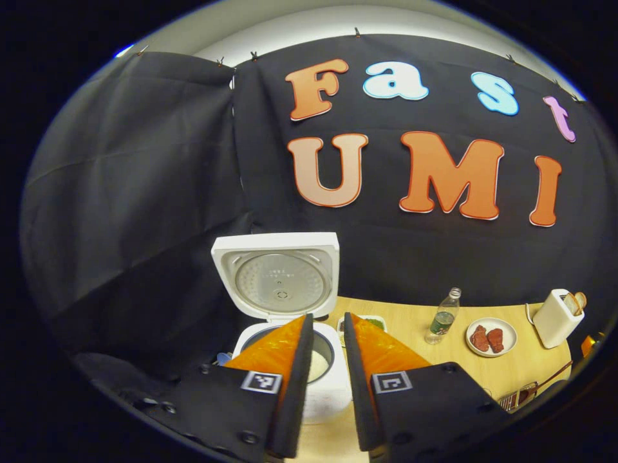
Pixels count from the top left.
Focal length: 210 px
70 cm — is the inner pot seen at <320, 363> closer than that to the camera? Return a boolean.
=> True
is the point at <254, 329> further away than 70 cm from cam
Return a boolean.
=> False
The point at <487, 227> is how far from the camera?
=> 50.6 cm
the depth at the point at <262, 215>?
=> 102.7 cm
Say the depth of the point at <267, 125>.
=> 84.6 cm
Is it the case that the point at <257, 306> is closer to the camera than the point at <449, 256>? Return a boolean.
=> True
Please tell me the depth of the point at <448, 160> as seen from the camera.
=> 51.8 cm
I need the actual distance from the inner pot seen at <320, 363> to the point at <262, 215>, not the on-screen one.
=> 81.2 cm
